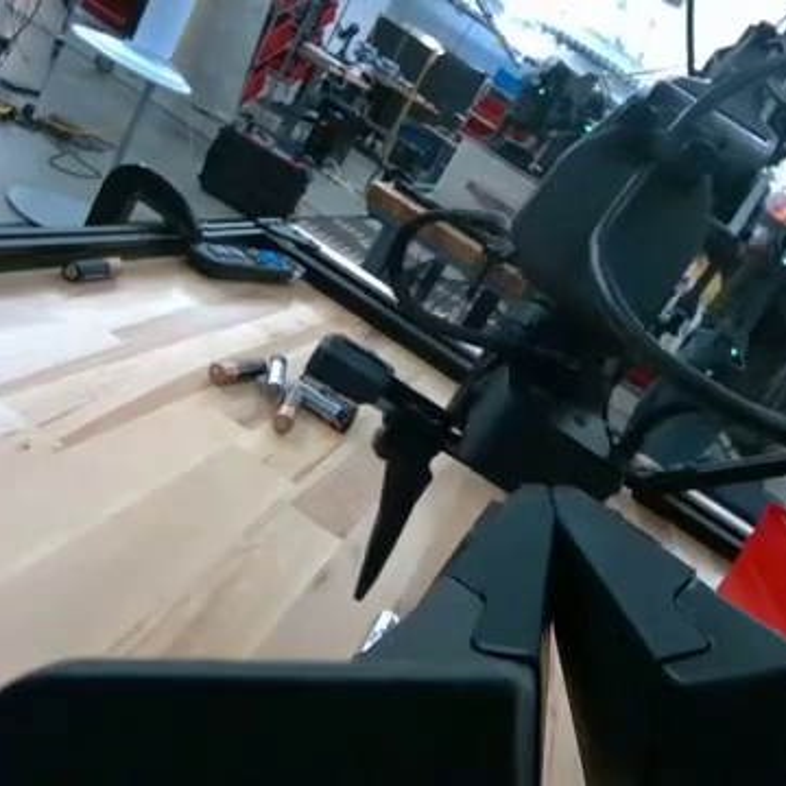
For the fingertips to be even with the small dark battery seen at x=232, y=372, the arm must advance 37.3cm.
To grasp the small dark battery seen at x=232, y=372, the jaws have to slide left.
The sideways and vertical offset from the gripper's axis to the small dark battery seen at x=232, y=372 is 19.2cm left and 9.5cm down.
